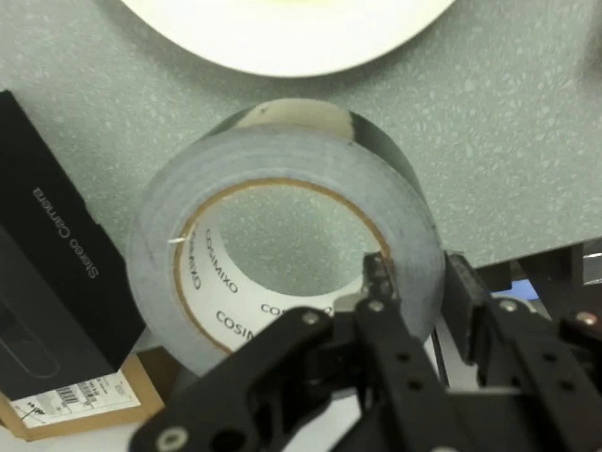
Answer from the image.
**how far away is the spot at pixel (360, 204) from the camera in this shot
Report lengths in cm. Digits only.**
15

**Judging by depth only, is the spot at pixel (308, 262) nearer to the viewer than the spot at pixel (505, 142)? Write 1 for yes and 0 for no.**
0

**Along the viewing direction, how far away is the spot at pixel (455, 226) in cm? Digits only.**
34

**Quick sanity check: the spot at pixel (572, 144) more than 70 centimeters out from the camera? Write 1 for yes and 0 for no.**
0

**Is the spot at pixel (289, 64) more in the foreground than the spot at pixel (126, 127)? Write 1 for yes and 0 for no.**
1

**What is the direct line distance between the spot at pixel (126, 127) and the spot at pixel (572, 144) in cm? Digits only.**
31

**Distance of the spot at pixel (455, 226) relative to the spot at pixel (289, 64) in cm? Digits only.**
17

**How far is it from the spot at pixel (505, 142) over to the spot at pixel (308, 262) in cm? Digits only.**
17

